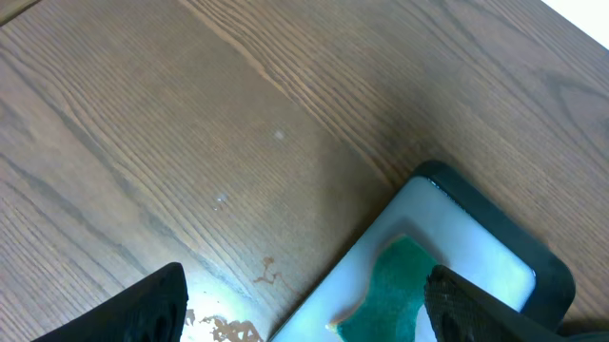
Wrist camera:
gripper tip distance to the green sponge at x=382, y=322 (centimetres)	21.7
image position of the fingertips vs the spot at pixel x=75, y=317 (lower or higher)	higher
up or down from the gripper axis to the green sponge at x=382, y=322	down
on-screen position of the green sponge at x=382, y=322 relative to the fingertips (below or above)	below
